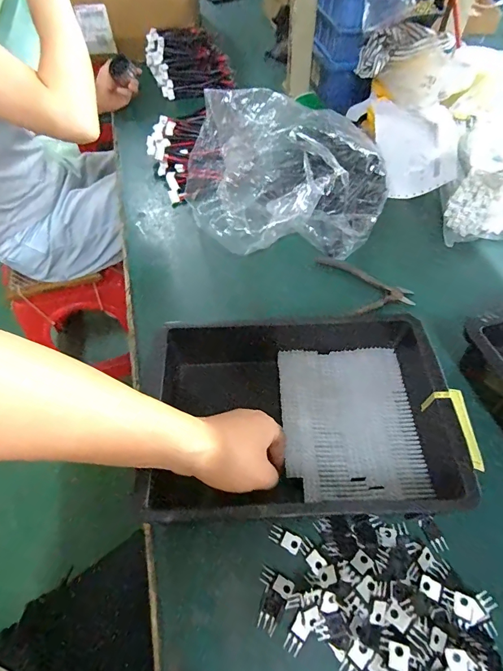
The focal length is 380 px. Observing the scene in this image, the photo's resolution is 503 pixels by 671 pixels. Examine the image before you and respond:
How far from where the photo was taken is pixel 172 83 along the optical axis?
0.876m

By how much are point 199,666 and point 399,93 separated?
35.07 inches

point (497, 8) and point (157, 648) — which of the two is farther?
point (497, 8)

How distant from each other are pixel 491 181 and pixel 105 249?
0.753m

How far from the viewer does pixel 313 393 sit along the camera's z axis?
0.421 metres

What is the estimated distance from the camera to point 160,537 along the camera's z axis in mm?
371

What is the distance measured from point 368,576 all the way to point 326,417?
0.146m

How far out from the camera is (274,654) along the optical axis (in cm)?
32.1

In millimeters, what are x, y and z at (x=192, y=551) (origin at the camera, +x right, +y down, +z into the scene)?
(-57, 210, 365)

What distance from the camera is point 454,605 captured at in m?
0.329

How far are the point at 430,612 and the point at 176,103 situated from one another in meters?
1.023

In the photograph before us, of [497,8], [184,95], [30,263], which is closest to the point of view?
[30,263]

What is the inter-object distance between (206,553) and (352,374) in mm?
241

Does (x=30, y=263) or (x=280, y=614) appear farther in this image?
(x=30, y=263)

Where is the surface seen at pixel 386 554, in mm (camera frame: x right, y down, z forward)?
(126, 203, 349)

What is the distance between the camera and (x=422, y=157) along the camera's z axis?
67.9cm

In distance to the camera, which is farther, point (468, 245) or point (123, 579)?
point (468, 245)

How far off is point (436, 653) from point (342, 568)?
8.9 centimetres

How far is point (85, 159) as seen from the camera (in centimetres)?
96.8

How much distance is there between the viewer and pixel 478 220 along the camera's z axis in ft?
1.921

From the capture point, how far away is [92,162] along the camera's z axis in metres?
0.975

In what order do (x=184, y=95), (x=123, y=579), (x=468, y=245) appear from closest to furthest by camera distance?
(x=123, y=579) → (x=468, y=245) → (x=184, y=95)

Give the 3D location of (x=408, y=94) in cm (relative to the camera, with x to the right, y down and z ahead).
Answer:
(29.1, -44.4, 69.4)
